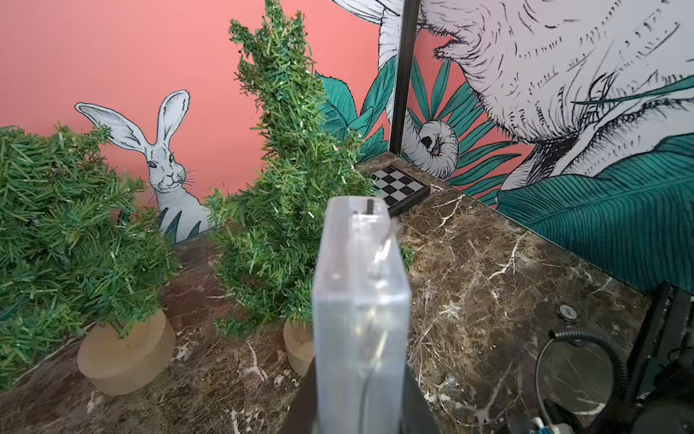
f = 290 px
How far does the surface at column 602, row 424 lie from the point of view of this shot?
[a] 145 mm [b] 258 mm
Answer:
b
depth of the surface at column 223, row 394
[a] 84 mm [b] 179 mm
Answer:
a
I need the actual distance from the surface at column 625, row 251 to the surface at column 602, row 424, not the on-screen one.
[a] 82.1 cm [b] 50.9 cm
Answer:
b
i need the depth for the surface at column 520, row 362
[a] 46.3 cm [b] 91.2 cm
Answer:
a
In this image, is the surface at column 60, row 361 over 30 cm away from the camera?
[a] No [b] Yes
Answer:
b
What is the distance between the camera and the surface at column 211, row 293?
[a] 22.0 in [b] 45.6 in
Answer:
a
